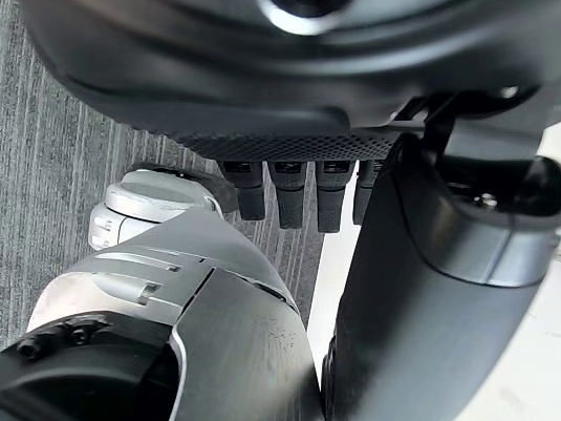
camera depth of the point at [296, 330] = 15.5 centimeters
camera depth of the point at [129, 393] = 10.8 centimeters
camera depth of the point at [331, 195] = 16.0 centimeters
